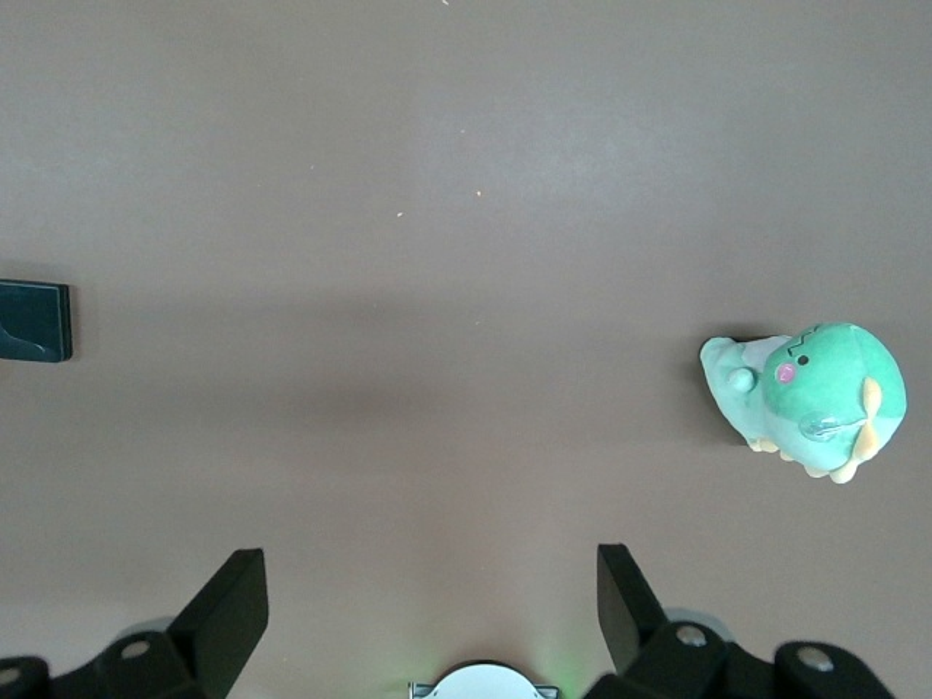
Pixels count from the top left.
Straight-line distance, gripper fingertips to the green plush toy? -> The straight-line distance between the gripper tips and the green plush toy is 402 mm.
